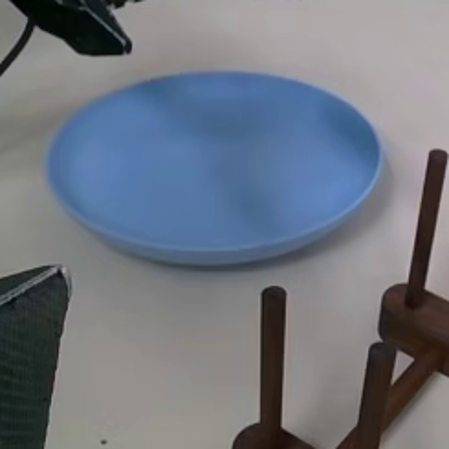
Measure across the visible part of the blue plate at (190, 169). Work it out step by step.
Actual size ~ 18.5 cm
Edge pixels: (46, 169), (383, 169)
Size in pixels = 383 - 46 = 337 px
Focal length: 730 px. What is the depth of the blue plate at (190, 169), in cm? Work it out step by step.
Depth = focal length * actual size / size in pixels = 730 * 18.5 / 337 = 40.1 cm
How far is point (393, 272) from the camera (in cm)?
35.6
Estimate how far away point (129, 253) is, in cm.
36.6
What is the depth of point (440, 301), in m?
0.326
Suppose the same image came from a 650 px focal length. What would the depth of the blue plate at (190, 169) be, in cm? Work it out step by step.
Depth = focal length * actual size / size in pixels = 650 * 18.5 / 337 = 35.7 cm
